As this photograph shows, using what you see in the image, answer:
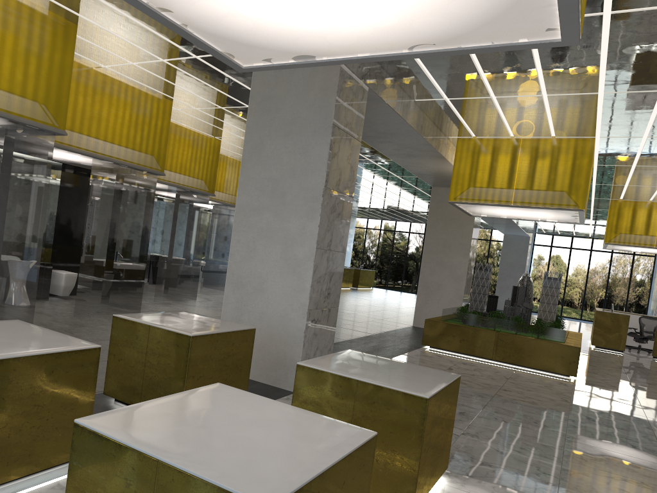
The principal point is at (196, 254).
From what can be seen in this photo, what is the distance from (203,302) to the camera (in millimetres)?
19627

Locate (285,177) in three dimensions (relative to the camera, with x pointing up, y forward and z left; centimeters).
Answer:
(130, 918, -151)

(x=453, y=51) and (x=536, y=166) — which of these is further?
(x=536, y=166)

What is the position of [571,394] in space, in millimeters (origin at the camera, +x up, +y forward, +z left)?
(-2987, 11722, -8036)

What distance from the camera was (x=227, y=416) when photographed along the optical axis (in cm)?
356

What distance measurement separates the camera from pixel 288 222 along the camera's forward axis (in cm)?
910

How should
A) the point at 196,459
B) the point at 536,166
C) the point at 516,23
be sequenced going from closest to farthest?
the point at 196,459 < the point at 516,23 < the point at 536,166

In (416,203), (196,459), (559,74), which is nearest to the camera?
(196,459)

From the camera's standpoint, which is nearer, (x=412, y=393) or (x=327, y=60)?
(x=412, y=393)

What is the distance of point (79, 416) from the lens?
506cm

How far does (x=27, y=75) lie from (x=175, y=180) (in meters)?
8.94

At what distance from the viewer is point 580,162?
13.3 meters

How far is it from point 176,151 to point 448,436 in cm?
1356

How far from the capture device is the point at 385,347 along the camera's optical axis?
14.8m

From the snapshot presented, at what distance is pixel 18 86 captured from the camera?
9.32 metres

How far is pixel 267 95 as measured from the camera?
9451 millimetres

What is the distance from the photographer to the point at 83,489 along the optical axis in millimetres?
3083

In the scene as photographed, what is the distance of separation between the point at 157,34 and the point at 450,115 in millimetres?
7239

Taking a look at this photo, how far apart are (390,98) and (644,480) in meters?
7.33

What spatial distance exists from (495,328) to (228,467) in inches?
569

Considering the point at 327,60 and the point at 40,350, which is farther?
the point at 327,60

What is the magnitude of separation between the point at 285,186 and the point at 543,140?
28.8ft

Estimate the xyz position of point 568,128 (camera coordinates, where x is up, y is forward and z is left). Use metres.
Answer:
(2.92, 12.62, -8.60)
